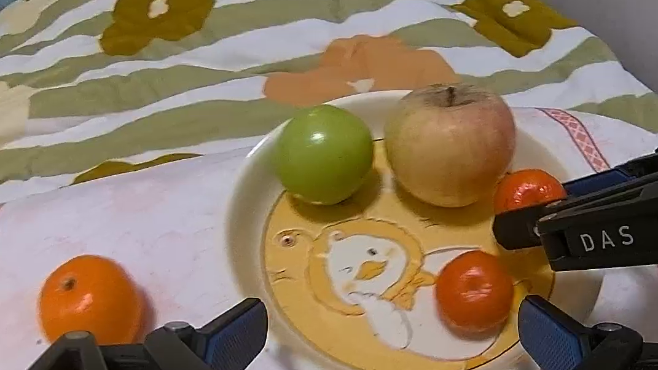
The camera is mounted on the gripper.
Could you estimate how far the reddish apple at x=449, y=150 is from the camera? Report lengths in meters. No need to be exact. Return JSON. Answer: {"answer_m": 0.23}
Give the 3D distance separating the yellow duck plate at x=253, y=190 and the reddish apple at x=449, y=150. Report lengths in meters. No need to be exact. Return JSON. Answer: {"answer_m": 0.11}
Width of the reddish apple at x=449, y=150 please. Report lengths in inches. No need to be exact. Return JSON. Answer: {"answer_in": 3}
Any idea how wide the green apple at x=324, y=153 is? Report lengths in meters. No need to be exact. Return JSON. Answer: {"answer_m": 0.05}
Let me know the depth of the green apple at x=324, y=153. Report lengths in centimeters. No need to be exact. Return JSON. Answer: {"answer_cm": 24}
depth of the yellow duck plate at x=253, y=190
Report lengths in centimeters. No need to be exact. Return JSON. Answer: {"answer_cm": 25}
